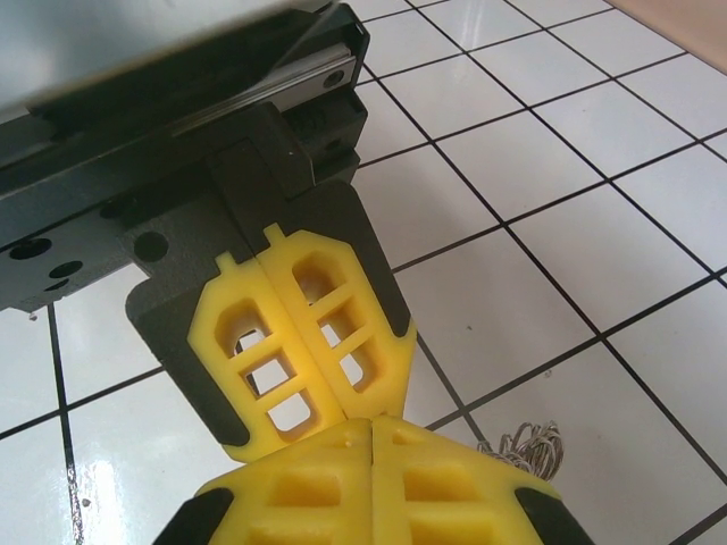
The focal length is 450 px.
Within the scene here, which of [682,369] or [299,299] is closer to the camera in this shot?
[299,299]

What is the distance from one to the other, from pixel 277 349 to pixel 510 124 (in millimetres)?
355

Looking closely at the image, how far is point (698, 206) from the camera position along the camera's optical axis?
1.086ft

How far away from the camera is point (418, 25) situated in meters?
0.476

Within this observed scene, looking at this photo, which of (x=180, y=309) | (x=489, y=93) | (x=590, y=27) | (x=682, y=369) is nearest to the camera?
(x=180, y=309)

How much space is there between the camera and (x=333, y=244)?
10.1 centimetres

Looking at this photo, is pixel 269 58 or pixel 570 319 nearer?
pixel 269 58

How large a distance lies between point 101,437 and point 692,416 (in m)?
0.324

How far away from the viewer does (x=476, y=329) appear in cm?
27.6

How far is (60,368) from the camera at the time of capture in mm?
263

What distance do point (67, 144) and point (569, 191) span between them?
336 mm

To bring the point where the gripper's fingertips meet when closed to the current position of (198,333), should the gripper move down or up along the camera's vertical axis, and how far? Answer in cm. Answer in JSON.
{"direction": "up", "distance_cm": 2.3}

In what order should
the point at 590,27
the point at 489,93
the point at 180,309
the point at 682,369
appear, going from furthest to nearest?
the point at 590,27 → the point at 489,93 → the point at 682,369 → the point at 180,309

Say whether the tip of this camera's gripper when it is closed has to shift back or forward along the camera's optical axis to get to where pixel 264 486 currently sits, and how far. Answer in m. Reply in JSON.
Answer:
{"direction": "back", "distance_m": 0.027}

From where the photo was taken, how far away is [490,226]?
321mm

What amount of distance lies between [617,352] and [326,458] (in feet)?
0.825

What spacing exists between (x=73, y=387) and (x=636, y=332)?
338 millimetres

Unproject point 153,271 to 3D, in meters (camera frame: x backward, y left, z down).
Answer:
(-0.090, 0.042, -0.001)

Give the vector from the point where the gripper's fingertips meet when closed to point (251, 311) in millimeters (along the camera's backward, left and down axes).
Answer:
(-6, 27, -27)

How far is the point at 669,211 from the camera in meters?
0.328

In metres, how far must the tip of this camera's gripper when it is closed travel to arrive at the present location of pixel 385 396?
0.015

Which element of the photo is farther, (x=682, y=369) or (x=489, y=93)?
(x=489, y=93)

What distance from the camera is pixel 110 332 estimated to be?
276mm

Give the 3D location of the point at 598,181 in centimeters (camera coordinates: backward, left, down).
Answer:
(-34.6, -18.2, -7.5)

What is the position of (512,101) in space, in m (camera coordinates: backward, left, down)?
(-0.401, -0.135, -0.158)

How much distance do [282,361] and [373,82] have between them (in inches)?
14.81

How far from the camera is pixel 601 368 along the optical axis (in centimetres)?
26.1
